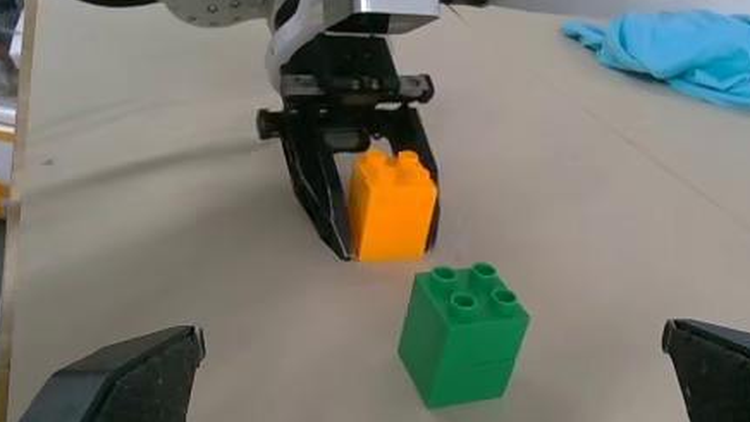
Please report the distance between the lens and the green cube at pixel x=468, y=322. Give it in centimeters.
I'd say 22.1 centimeters.
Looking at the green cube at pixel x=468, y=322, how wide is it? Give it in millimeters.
45 millimeters or so.
